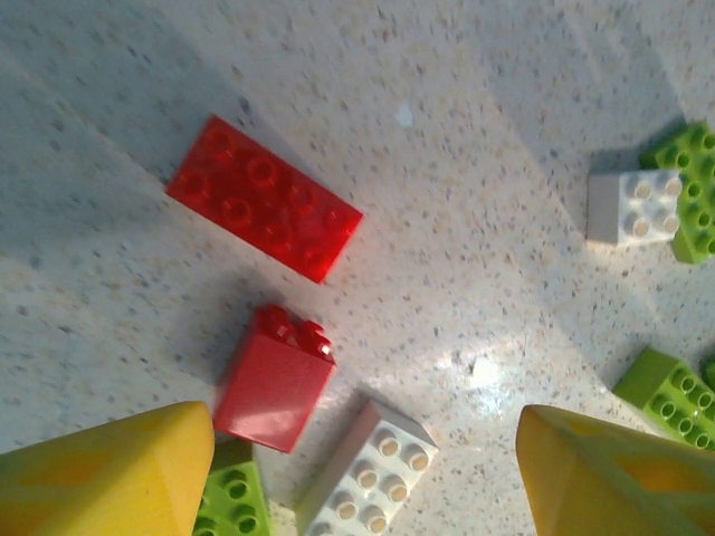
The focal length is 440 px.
Q: To tow the green brick located at (235, 503) further from the centre of the photo, which side of it should the rope be tied to, left or right?
A: Left.
Q: From the camera's view, to sweep the green brick located at (235, 503) away from the gripper, do you sweep to the right?
A: No.
Q: Looking from the bottom of the picture upward, is the long white brick located at (366, 471) seen later than the tipped red brick located at (276, 377)?
A: No.
